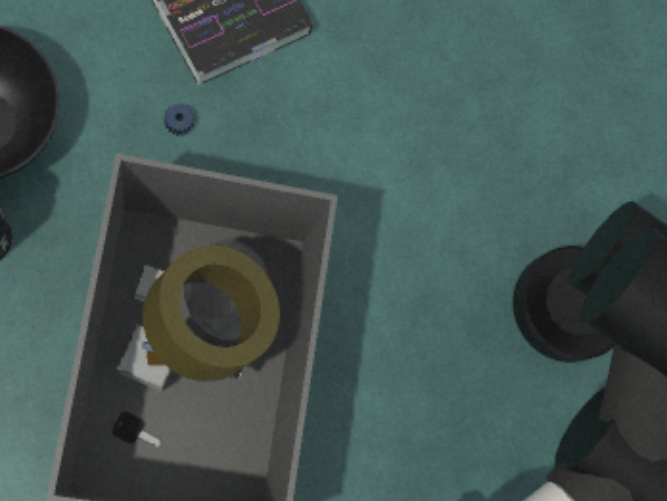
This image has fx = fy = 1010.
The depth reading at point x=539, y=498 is 34.5 inches.
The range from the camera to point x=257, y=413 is 40.2 inches.
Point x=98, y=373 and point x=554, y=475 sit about 17.7 inches from each other.
